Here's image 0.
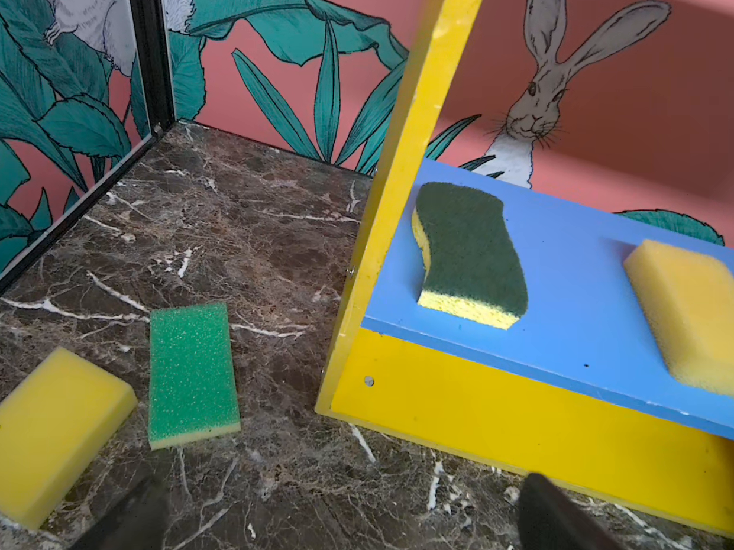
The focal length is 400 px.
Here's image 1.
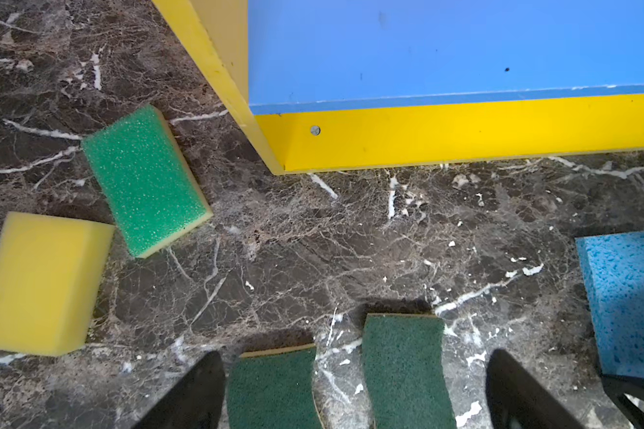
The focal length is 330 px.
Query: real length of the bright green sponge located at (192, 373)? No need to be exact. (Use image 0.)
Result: Approximately 115 mm.
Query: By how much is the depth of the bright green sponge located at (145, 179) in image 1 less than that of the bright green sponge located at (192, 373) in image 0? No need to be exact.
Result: 48 mm.
